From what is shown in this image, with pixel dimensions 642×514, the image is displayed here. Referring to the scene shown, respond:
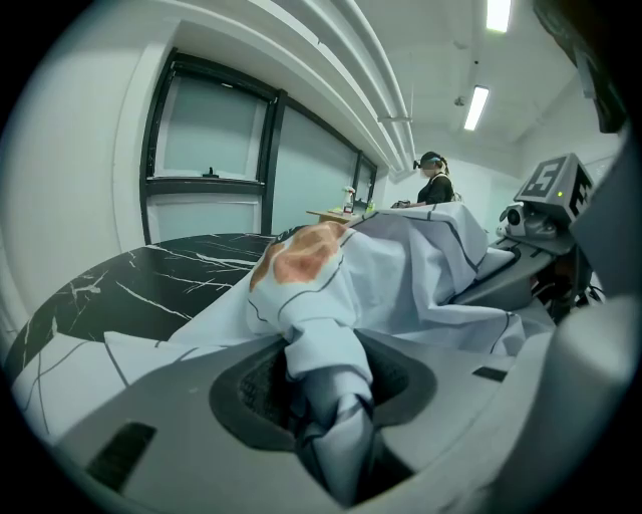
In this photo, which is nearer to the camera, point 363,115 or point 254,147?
point 254,147

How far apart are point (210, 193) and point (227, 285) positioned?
100.5 cm

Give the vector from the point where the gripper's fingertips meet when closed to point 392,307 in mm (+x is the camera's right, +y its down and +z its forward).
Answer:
(54, -8, 7)

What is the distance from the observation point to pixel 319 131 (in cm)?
143.6

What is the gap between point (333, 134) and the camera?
1.575 metres

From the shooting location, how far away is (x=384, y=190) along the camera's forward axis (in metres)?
2.883

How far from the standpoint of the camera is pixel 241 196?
1065 mm

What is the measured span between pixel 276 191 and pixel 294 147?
19.04 inches

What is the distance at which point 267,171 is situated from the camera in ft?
3.587

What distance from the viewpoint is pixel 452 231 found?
0.370 ft

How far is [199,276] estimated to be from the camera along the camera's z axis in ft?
0.736

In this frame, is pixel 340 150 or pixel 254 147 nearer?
pixel 254 147

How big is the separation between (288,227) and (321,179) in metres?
0.745

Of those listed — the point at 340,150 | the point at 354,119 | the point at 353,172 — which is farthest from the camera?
the point at 353,172

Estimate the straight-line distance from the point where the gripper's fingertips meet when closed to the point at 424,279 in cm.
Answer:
8.8

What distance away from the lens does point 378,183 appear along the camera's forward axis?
115.04 inches

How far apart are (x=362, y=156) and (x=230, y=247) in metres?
2.656

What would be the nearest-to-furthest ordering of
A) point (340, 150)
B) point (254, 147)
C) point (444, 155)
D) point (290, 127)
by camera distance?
point (254, 147) < point (290, 127) < point (340, 150) < point (444, 155)

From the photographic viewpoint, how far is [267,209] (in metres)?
1.216

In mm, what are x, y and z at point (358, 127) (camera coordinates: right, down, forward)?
(468, -1500, 1460)

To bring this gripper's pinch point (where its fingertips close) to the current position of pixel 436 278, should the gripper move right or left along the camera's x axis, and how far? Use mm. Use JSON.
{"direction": "right", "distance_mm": 96}

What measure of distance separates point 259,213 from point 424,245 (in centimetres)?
132.7

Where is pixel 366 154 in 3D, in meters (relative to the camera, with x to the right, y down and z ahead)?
(0.821, -1.735, 2.278)

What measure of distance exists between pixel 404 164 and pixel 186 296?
4.052m

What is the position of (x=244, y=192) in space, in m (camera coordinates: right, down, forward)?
(-0.572, -0.477, 1.046)
